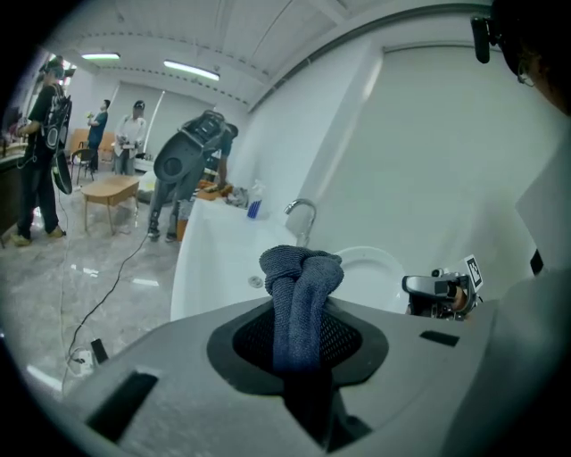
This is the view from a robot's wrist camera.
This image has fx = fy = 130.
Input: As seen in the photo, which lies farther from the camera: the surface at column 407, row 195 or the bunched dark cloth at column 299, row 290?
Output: surface at column 407, row 195
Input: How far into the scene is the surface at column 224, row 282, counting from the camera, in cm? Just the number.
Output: 47.6
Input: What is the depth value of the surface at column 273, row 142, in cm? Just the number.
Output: 129.9
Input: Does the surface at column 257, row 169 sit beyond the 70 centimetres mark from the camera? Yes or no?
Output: Yes.
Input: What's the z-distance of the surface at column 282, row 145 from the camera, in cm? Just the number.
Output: 112.2
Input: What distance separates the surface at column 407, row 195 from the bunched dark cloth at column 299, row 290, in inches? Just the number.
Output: 26.6
